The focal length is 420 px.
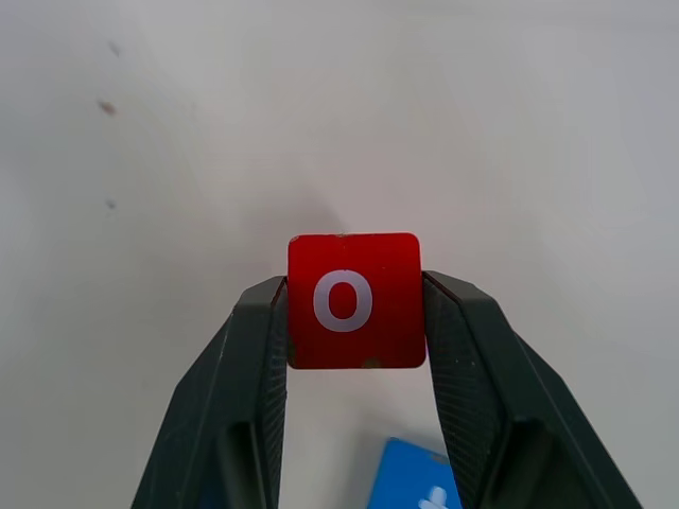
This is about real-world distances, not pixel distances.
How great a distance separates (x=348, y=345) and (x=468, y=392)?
0.03m

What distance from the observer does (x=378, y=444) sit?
0.405ft

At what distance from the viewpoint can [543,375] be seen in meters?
0.06

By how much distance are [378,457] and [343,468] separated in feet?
0.04

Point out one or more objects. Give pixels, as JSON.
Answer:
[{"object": "blue tile", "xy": [416, 475]}]

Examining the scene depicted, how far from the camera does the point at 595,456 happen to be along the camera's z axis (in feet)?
0.19

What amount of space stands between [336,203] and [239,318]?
84 mm

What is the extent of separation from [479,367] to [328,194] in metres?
0.10

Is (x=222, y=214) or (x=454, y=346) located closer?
(x=454, y=346)

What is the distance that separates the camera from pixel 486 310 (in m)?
0.07

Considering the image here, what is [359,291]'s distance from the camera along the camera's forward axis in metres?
0.10

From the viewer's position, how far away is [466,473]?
0.229 ft

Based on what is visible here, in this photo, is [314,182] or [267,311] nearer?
[267,311]

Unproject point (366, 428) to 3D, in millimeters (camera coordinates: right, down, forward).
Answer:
(10, 52, 124)

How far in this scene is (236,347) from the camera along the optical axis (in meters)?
0.07

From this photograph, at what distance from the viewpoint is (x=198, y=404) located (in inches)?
2.45

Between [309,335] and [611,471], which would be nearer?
[611,471]

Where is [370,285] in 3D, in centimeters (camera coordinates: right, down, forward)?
(0.8, 0.7, 9.6)
